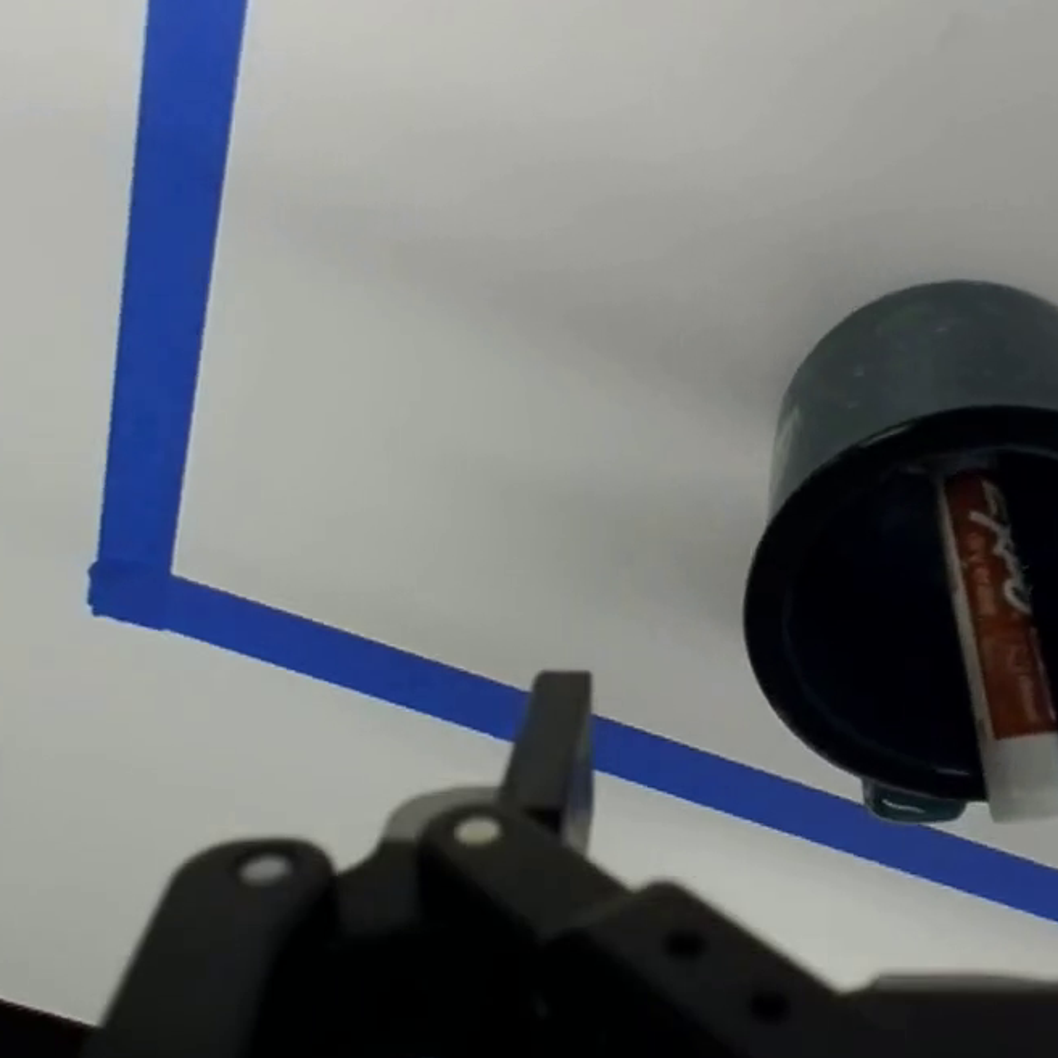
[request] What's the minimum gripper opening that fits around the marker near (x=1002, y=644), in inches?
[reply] 0.7 inches.
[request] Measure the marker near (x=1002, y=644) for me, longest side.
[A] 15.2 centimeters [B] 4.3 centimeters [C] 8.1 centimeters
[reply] C
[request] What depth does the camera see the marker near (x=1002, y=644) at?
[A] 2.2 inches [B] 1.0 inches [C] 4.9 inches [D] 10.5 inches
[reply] D
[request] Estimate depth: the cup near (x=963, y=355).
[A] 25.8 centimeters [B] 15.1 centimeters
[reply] A
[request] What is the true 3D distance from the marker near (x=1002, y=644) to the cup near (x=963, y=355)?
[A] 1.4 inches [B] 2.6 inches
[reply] B
